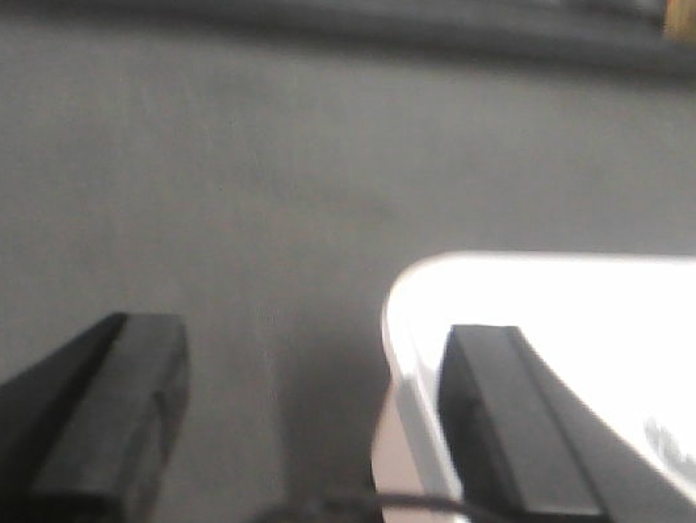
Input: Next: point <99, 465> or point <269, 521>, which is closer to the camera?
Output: Point <99, 465>.
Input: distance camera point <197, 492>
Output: 399 mm.
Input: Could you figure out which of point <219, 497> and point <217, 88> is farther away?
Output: Point <217, 88>.
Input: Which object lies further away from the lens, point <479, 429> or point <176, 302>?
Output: Point <176, 302>.
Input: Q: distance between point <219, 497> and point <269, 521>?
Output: 33 mm.
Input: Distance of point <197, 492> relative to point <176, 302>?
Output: 157 mm.
